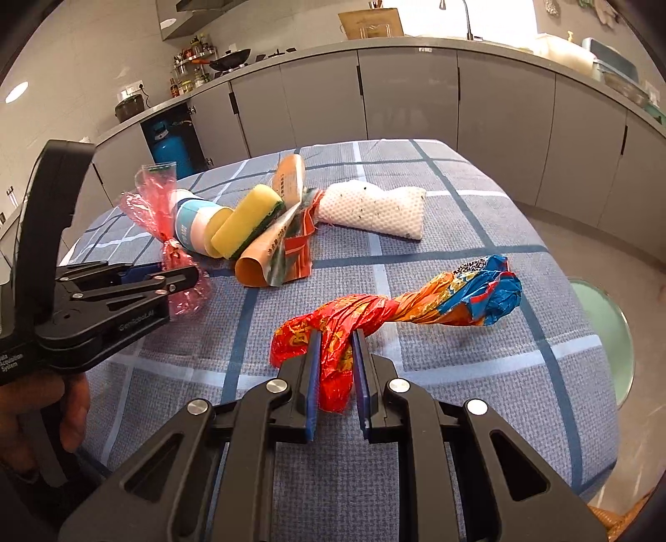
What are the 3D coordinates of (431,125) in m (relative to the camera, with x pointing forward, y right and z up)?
(0.916, 0.420, 0.640)

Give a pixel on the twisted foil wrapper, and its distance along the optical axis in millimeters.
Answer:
(400,307), 130 millimeters

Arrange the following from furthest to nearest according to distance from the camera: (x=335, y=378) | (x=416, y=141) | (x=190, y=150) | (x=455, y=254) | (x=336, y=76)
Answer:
(x=190, y=150)
(x=336, y=76)
(x=416, y=141)
(x=455, y=254)
(x=335, y=378)

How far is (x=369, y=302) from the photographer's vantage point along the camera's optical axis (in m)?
0.13

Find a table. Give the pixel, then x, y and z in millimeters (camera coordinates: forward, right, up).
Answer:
[520, 376], at (116, 113, -62)

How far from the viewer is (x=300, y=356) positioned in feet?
0.31

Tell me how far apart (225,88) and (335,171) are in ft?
4.67

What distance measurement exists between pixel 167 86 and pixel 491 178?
2492 mm

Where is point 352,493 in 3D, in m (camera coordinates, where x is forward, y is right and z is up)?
(0.093, 0.009, -0.108)

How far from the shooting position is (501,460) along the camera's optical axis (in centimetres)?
4.5

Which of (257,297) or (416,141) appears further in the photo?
(416,141)

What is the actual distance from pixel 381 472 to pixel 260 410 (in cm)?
8.3

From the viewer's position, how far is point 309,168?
361 mm

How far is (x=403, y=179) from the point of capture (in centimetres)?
30.3

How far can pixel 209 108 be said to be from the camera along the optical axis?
1300 millimetres

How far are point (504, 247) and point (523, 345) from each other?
0.10 metres

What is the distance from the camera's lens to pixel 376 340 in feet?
0.52

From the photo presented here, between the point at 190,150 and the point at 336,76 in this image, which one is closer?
the point at 336,76

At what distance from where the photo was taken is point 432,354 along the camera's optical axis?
0.469 feet
